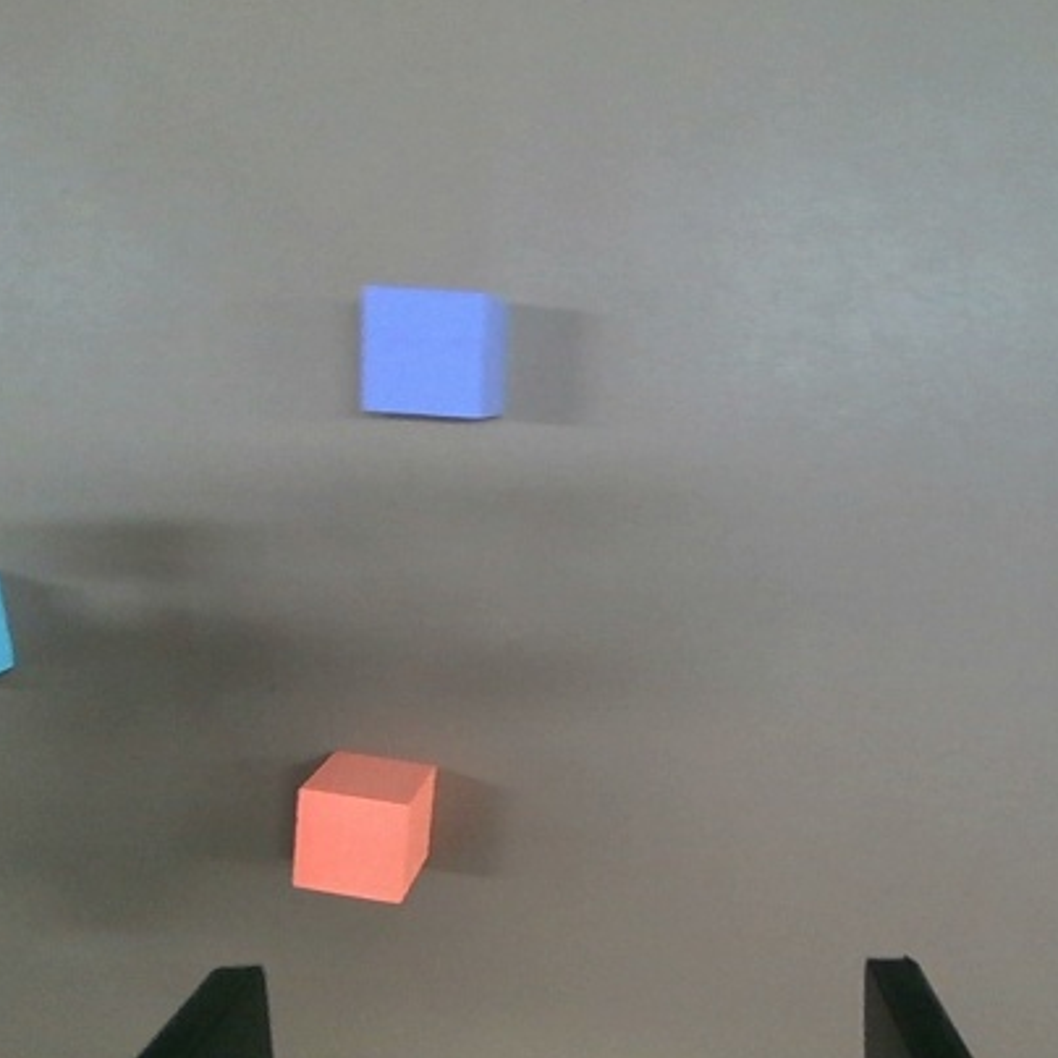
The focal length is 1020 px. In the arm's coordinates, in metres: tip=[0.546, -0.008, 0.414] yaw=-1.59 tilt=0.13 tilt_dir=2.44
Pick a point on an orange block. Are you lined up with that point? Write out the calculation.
Orange block: pixel (362, 805)
Where the gripper would land: (667, 560)
Gap right in the image ≈ -0.166 m
Gap up in the image ≈ -0.125 m
Image right, in the arm's axes = (cos(yaw), sin(yaw)) = (cos(-1.59), sin(-1.59)) = (-0.019, -1.000)
Image up, in the arm's axes = (-sin(yaw), cos(yaw)) = (1.000, -0.019)
Move = gap right * image right + gap up * image up = -0.166 * (-0.019, -1.000) + (-0.125) * (1.000, -0.019) = (-0.122, 0.168) m
Target = tip + move = (0.546, -0.008) + (-0.122, 0.168) = (0.424, 0.160) m
Distance to move = sqrt((-0.122)^2 + 0.168^2) = 0.208 m
Lined up (within 0.02 m)? 0.208 >= 0.02, so no
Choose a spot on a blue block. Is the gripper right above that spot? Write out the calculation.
Blue block: pixel (433, 344)
Where the gripper would land: (667, 560)
Gap right in the image ≈ -0.109 m
Gap up in the image ≈ 0.118 m
Image right, in the arm's axes = (cos(yaw), sin(yaw)) = (cos(-1.59), sin(-1.59)) = (-0.019, -1.000)
Image up, in the arm's axes = (-sin(yaw), cos(yaw)) = (1.000, -0.019)
Move = gap right * image right + gap up * image up = -0.109 * (-0.019, -1.000) + 0.118 * (1.000, -0.019) = (0.120, 0.107) m
Target = tip + move = (0.546, -0.008) + (0.120, 0.107) = (0.666, 0.099) m
Distance to move = sqrt(0.120^2 + 0.107^2) = 0.161 m
Lined up (within 0.02 m)? 0.161 >= 0.02, so no
